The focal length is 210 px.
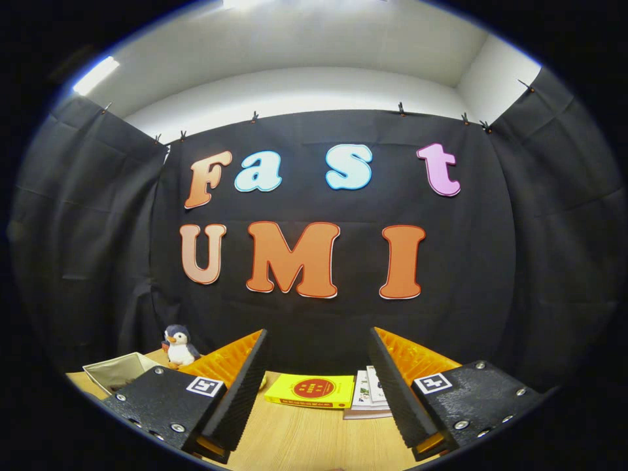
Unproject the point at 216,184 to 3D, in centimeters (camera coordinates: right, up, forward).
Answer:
(-49.6, 30.0, 99.3)

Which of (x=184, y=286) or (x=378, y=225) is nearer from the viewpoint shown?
(x=378, y=225)

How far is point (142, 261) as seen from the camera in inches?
38.10

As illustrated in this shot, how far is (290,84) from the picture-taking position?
1.086 m

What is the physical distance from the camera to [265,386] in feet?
1.833

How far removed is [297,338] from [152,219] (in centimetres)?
116.0

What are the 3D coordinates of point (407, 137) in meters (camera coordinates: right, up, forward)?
(0.395, 0.492, 0.773)

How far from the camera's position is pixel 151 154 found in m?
1.081

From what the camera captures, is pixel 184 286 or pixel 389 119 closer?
pixel 389 119

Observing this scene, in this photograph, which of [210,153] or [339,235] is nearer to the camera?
[339,235]

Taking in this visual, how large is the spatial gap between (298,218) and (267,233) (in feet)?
0.481

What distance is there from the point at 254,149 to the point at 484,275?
1.208m

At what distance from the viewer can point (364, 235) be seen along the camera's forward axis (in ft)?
2.498

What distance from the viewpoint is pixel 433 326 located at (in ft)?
2.109

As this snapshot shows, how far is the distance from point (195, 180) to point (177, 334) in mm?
903

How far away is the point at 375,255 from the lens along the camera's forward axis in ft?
2.432

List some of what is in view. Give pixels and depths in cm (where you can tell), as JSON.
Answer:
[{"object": "flat yellow book", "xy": [310, 390], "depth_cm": 49.5}, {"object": "wooden table", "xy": [301, 439]}]

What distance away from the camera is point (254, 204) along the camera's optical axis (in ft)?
2.963
